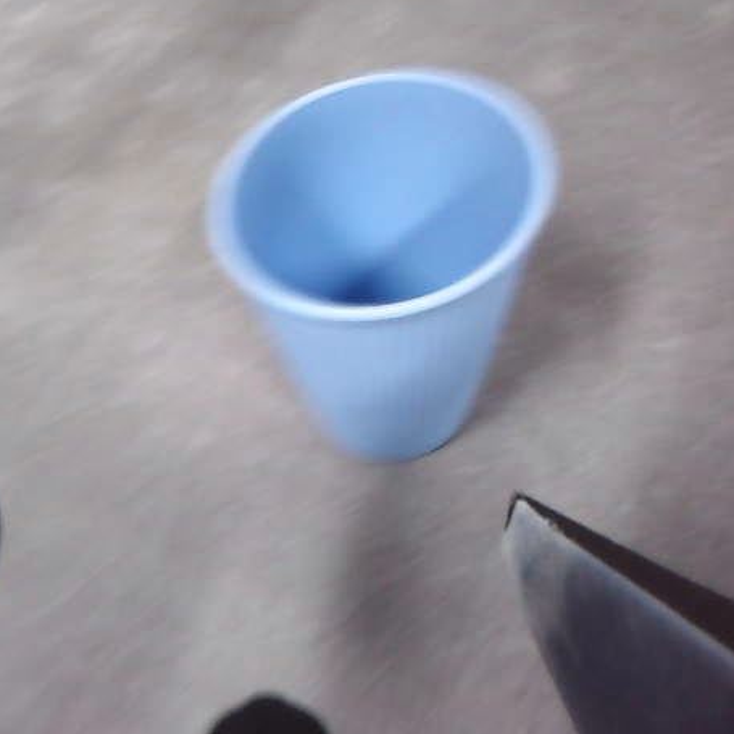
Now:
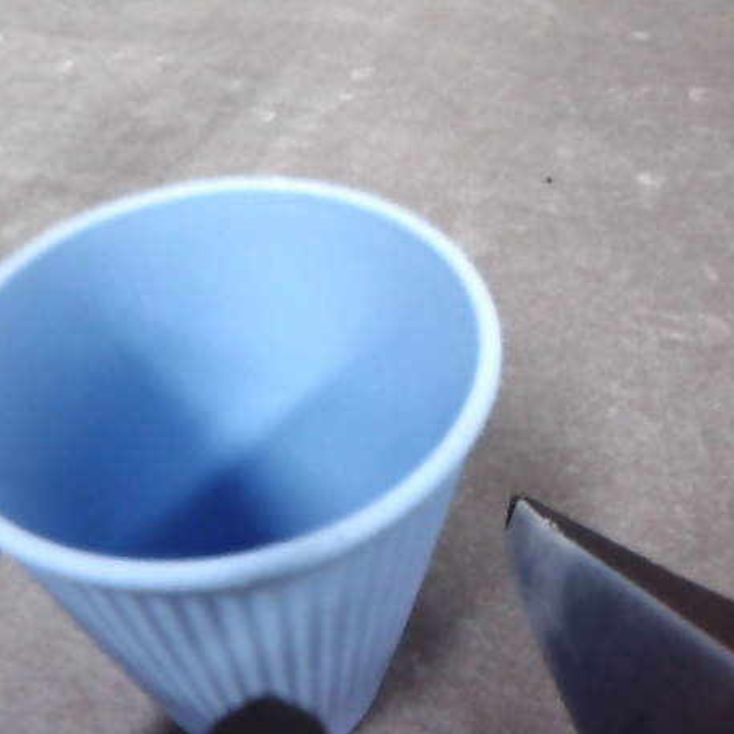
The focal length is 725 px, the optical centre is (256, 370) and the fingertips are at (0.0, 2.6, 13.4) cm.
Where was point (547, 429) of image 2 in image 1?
[601, 240]
